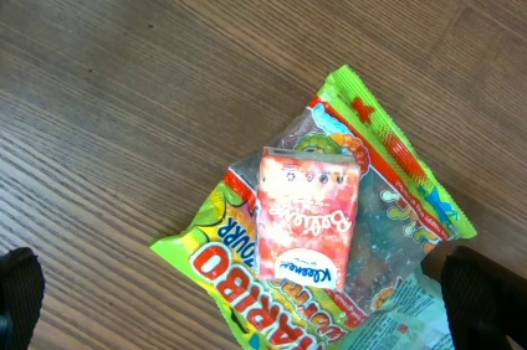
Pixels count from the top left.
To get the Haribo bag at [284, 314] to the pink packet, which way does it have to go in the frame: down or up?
up
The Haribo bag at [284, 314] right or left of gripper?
right
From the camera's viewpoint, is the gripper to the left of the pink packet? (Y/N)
Y
